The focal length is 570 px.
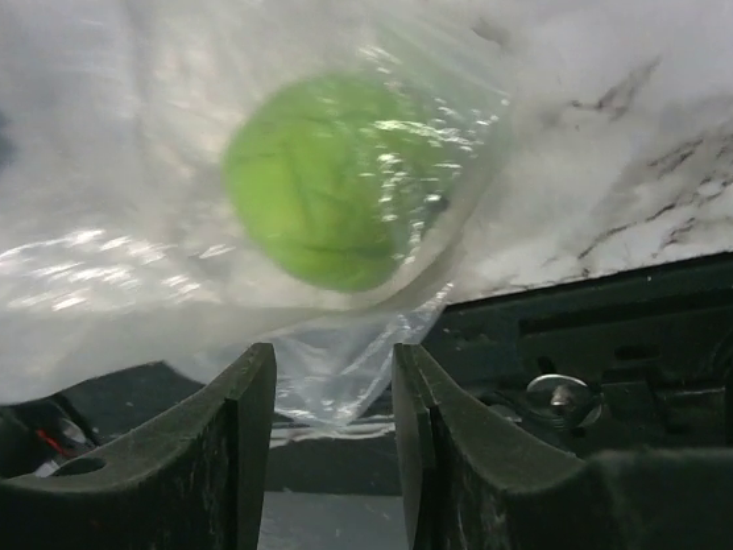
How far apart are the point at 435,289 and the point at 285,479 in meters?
0.217

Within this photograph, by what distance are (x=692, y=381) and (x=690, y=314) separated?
31 millimetres

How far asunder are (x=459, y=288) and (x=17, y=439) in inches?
18.52

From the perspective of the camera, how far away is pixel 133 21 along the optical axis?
0.225 meters

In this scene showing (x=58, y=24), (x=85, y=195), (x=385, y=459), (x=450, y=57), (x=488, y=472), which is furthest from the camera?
(x=385, y=459)

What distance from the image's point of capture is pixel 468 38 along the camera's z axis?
17.7 centimetres

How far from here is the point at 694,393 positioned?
0.214 meters

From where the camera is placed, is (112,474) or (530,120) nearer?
(112,474)

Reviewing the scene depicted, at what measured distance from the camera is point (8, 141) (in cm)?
29.9

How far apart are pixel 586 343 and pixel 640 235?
0.164 feet

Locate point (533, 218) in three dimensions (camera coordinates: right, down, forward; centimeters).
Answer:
(5.9, -2.0, 20.3)

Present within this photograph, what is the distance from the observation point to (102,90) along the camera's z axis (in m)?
0.254

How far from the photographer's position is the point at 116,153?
0.897ft

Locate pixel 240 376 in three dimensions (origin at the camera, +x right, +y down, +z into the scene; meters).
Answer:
(-0.026, 0.021, 0.116)

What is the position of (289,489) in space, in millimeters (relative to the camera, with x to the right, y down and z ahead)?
(-54, 150, 395)

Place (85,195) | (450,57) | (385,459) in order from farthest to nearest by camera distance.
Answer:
(385,459)
(85,195)
(450,57)

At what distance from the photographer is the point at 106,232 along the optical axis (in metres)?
0.311

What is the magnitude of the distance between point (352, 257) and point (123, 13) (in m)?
0.146

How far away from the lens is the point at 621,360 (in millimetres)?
219

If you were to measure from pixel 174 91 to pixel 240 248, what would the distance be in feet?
0.252

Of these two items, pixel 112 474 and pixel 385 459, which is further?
pixel 385 459

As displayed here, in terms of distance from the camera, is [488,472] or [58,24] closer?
[488,472]

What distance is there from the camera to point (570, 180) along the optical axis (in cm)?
19.0
